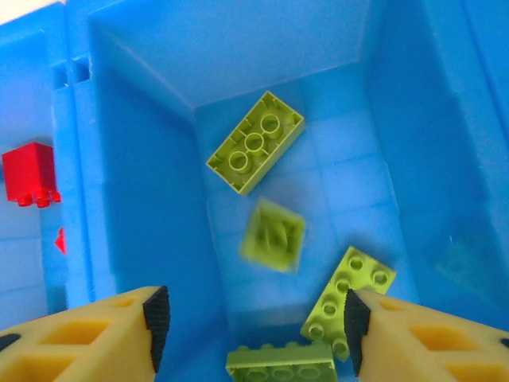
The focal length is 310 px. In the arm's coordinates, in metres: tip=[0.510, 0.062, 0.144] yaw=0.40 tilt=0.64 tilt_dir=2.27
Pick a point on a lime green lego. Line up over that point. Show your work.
Lime green lego: at (273, 235)
Going straight down, the gripper lands at: (295, 265)
Gap right in the picture ≈ -0.010 m
Gap up in the picture ≈ 0.020 m
Picture right, in the arm's axes = (cos(yaw), sin(yaw)) = (cos(0.40), sin(0.40)) = (0.921, 0.389)
Picture up, in the arm's axes = (-sin(yaw), cos(yaw)) = (-0.389, 0.921)
Move = gap right * picture right + gap up * picture up = -0.010 * (0.921, 0.389) + 0.020 * (-0.389, 0.921) = (-0.017, 0.015) m
Target = tip + move = (0.510, 0.062) + (-0.017, 0.015) = (0.493, 0.077) m
Distance to move = sqrt((-0.017)^2 + 0.015^2) = 0.023 m
Lined up already (within 0.02 m)? 0.023 >= 0.02, so no
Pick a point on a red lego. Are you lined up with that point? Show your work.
Red lego: at (29, 173)
Going straight down, the gripper lands at: (295, 265)
Gap right in the picture ≈ -0.195 m
Gap up in the picture ≈ 0.065 m
Picture right, in the arm's axes = (cos(yaw), sin(yaw)) = (cos(0.40), sin(0.40)) = (0.921, 0.389)
Picture up, in the arm's axes = (-sin(yaw), cos(yaw)) = (-0.389, 0.921)
Move = gap right * picture right + gap up * picture up = -0.195 * (0.921, 0.389) + 0.065 * (-0.389, 0.921) = (-0.205, -0.016) m
Target = tip + move = (0.510, 0.062) + (-0.205, -0.016) = (0.305, 0.046) m
Distance to move = sqrt((-0.205)^2 + (-0.016)^2) = 0.206 m
Lined up (within 0.02 m)? 0.206 >= 0.02, so no
